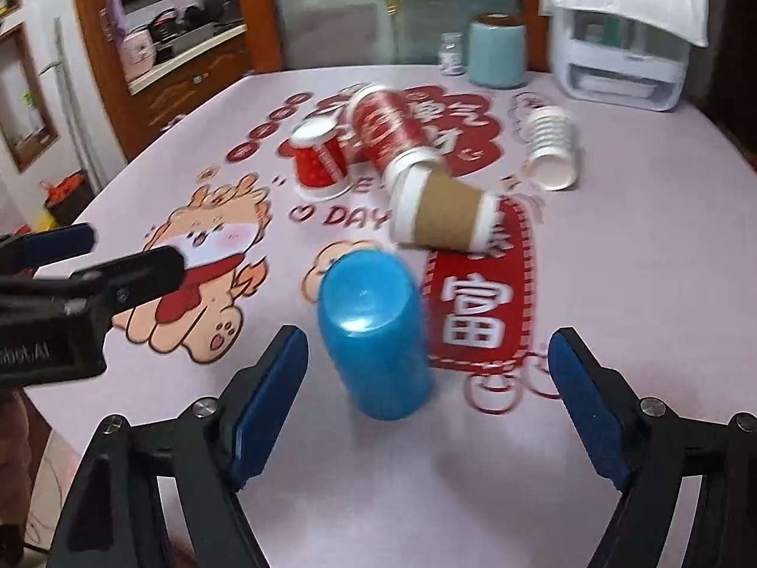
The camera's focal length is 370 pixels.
How wide is the blue cup, for grasping purposes in mm? Roughly is fine. Say it as you would aloud.
fifty-two millimetres
Can you tell me whether the blue cup or the printed pink tablecloth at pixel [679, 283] is closer to the camera?
the blue cup
